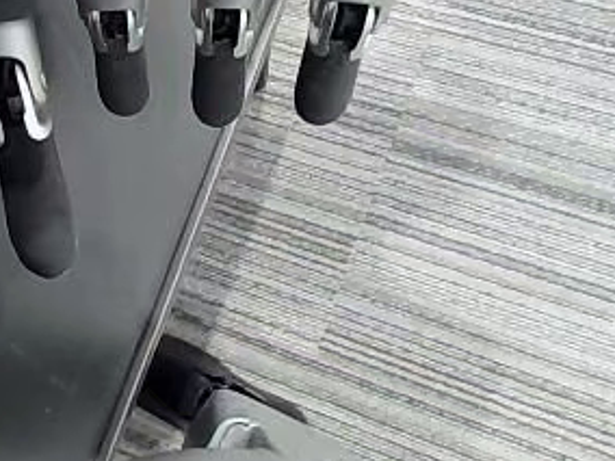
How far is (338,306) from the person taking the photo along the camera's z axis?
587mm

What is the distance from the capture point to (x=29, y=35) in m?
0.127

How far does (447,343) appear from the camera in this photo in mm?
585

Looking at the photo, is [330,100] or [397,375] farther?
[397,375]

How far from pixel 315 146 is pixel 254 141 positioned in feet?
0.175

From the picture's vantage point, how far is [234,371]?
0.571 metres

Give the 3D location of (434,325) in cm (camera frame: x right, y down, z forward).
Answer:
(10.0, 7.8, 58.7)

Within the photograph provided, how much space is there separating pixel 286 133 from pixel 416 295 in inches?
7.05

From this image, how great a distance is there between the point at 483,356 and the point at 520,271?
7.5 cm

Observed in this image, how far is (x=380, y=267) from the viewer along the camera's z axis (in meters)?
0.596

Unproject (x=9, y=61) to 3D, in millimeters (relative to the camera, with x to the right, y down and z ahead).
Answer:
(-57, -33, 127)

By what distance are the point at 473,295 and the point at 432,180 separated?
0.333 feet

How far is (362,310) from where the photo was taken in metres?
0.587

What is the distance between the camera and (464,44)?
64.1cm

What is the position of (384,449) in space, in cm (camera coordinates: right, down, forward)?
(6.0, 17.5, 56.2)

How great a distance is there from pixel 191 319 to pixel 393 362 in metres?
0.170

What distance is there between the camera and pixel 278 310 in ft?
1.916

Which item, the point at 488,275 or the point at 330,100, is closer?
the point at 330,100

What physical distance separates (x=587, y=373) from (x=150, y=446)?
34.9 centimetres

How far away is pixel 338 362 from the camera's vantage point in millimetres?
576
